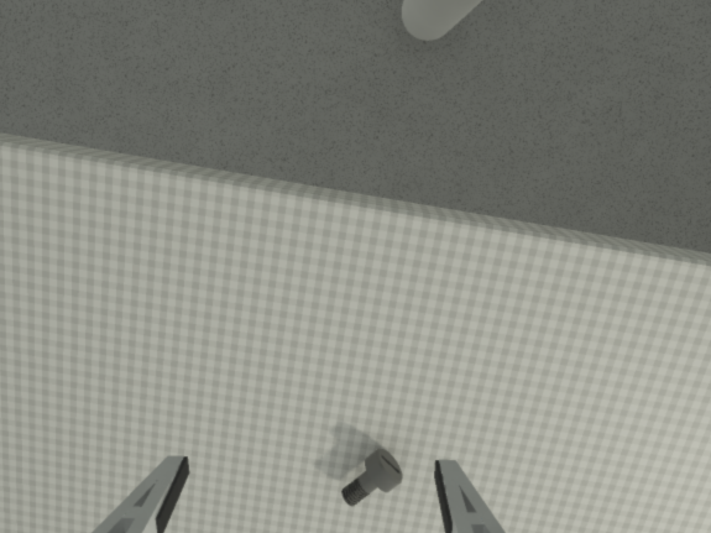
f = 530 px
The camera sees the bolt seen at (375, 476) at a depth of 300 mm.
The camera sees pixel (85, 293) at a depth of 295 mm.
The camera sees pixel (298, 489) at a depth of 330 mm.
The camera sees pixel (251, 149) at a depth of 937 mm.
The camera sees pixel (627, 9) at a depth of 856 mm.
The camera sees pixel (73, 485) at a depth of 334 mm.
